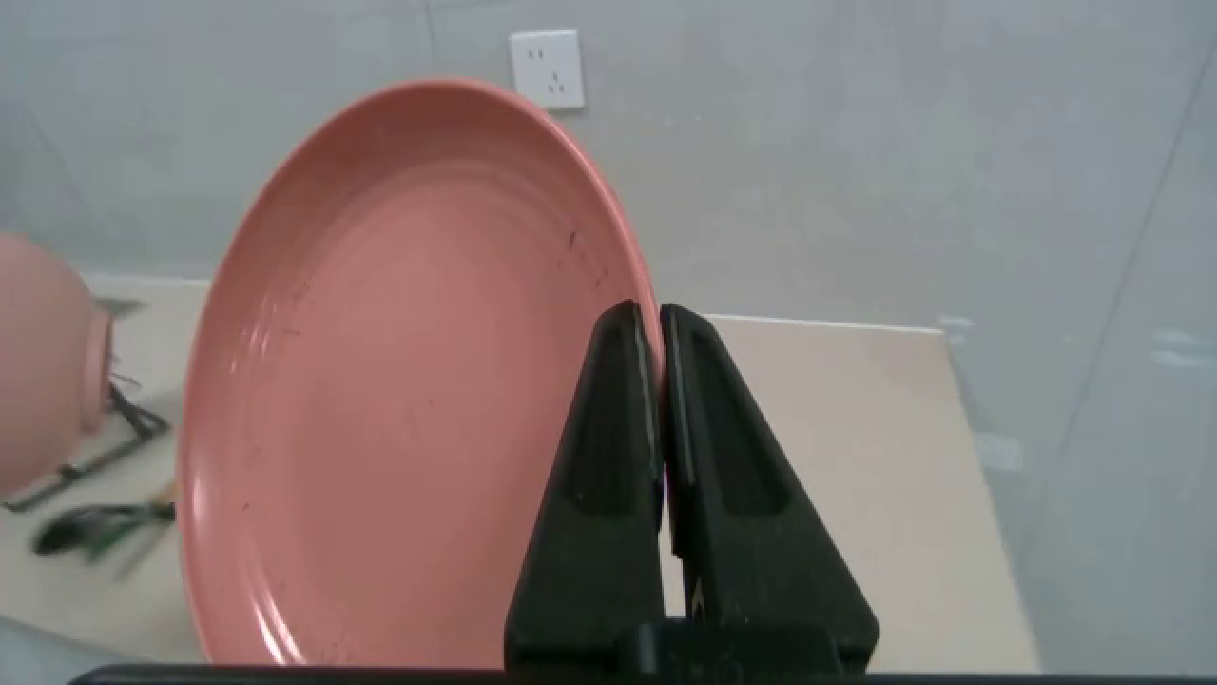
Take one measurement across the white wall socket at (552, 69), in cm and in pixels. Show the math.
Physical size ≈ 8.1 cm
Edges: (514, 73), (580, 67)
Size in pixels = sqrt((580 - 514)^2 + (73 - 67)^2) = 66 px
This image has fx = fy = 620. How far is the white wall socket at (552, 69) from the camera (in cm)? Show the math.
Depth = focal length * physical size / size in pixels = 620 * 8.1 / 66 = 76.1 cm
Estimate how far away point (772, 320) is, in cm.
80.8
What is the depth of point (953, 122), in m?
0.632
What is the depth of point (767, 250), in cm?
75.1
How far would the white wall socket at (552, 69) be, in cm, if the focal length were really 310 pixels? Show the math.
Depth = focal length * physical size / size in pixels = 310 * 8.1 / 66 = 38.0 cm
